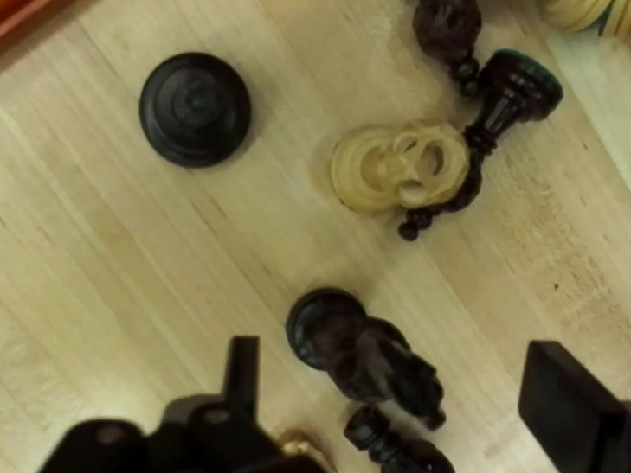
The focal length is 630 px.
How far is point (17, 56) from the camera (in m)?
0.203
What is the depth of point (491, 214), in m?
0.237
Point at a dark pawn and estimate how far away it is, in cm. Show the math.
Position in the image: (195, 110)
Opposite edges: (190, 52), (200, 167)
Span in pixels = √((200 − 190)² + (167 − 52)²) = 115 px
Real span ≈ 3.6 cm
Depth = focal length × real span ÷ span in pixels = 630 × 3.6 ÷ 115 = 19.7 cm
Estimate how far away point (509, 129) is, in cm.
23.3
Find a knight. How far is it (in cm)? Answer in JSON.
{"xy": [376, 360], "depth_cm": 15.5}
